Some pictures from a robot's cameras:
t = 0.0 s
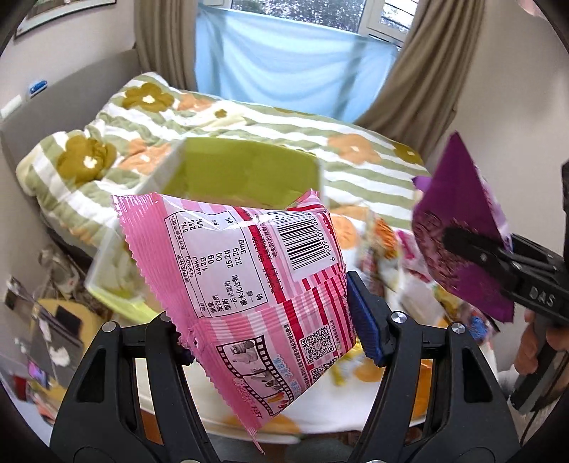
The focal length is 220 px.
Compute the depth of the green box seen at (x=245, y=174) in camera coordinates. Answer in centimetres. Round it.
Estimated at 39cm.
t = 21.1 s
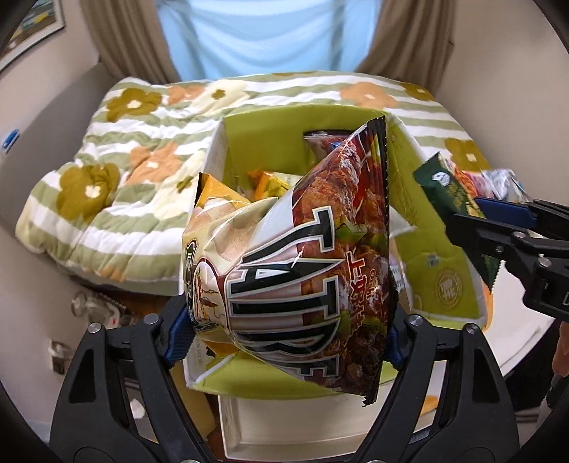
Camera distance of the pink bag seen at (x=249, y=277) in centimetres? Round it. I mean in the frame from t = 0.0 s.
It's about 7cm away.
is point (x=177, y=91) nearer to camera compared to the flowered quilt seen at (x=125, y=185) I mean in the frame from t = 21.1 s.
Nope.
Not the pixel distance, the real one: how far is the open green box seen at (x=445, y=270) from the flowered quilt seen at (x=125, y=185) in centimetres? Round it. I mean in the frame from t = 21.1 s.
That's roughly 84cm.
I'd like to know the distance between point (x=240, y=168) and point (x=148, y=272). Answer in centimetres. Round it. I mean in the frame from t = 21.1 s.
Best guess: 39cm.
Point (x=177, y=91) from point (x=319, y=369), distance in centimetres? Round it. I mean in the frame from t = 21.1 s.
The distance is about 125cm.
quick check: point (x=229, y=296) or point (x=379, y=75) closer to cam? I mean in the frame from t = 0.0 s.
Point (x=229, y=296), it seems.
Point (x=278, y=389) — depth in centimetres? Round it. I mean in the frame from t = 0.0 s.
Somewhere near 7cm.
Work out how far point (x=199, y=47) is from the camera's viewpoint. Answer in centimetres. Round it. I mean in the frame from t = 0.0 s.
Depth: 106cm.
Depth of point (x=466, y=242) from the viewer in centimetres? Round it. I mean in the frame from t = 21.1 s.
Approximately 9cm.
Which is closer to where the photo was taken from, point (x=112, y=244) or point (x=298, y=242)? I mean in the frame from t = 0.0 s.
It looks like point (x=298, y=242) is nearer.
